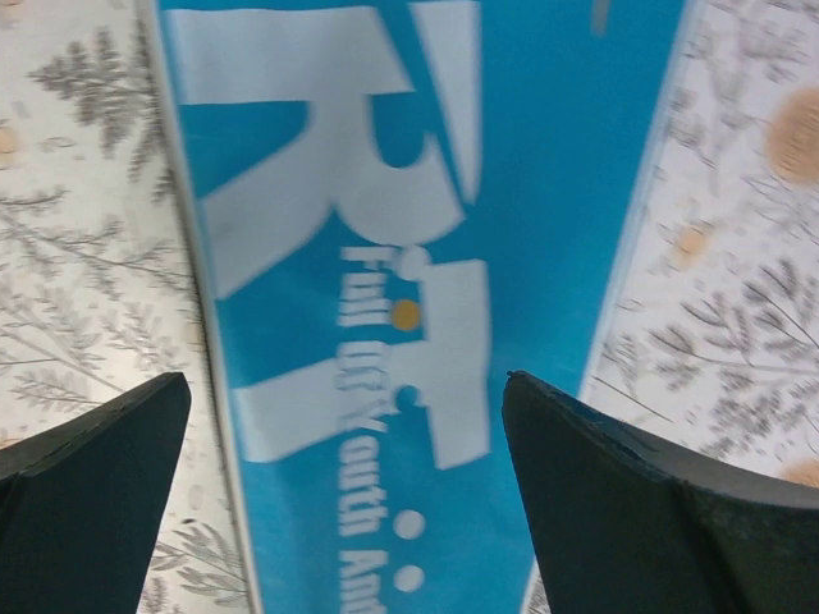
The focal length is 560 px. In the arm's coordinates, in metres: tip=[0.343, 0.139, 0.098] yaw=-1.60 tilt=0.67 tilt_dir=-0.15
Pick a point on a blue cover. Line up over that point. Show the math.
Blue cover: pixel (413, 133)
Where the gripper would land: (330, 331)
Gap right in the image ≈ 0.030 m
Gap up in the image ≈ 0.070 m
Image right, in the arm's axes = (cos(yaw), sin(yaw)) = (cos(-1.60), sin(-1.60)) = (-0.029, -1.000)
Image up, in the arm's axes = (-sin(yaw), cos(yaw)) = (1.000, -0.029)
Move = gap right × image right + gap up × image up = 0.030 × (-0.029, -1.000) + 0.070 × (1.000, -0.029) = (0.069, -0.032) m
Goal = tip + move = (0.343, 0.139) + (0.069, -0.032) = (0.412, 0.107) m
Length of the move = √(0.069² + (-0.032)²) = 0.076 m
Lined up to begin with (within 0.02 m)? 0.076 ≥ 0.02, so no
